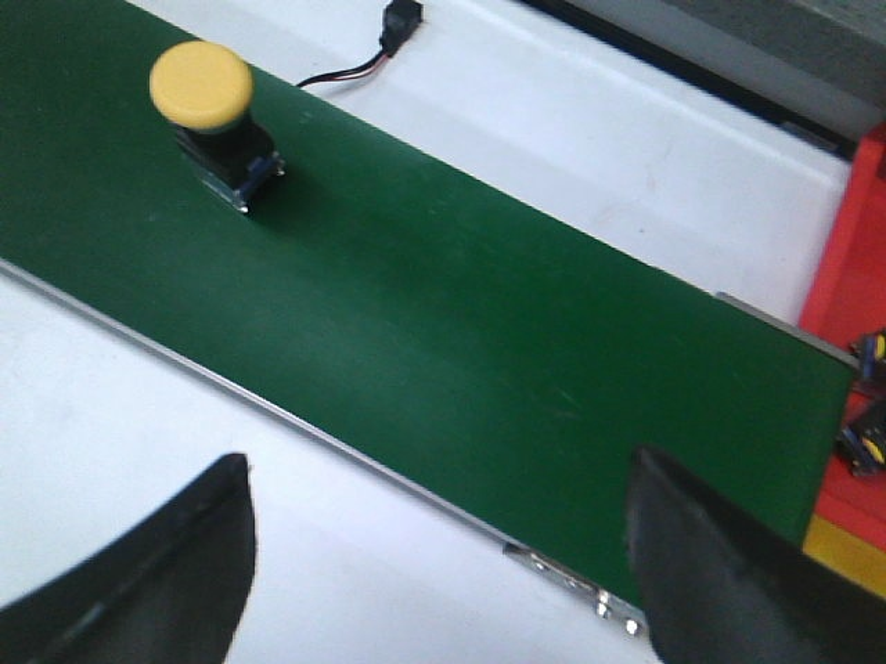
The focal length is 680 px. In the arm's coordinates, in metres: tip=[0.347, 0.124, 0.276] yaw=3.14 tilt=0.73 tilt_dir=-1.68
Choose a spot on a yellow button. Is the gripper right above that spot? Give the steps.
Yellow button: pixel (201, 82)
Where the gripper would land: (411, 553)
Offset right in the image ~ -0.085 m
Offset up in the image ~ 0.168 m
Image right, in the arm's axes = (cos(yaw), sin(yaw)) = (cos(3.14), sin(3.14)) = (-1.000, 0.002)
Image up, in the arm's axes = (-sin(yaw), cos(yaw)) = (-0.002, -1.000)
Move = offset right * image right + offset up * image up = -0.085 * (-1.000, 0.002) + 0.168 * (-0.002, -1.000) = (0.085, -0.168) m
Goal = tip + move = (0.347, 0.124) + (0.085, -0.168) = (0.432, -0.044) m
Length of the move = sqrt(0.085**2 + (-0.168)**2) = 0.188 m
Lined up (within 0.02 m)? 0.188 >= 0.02, so no
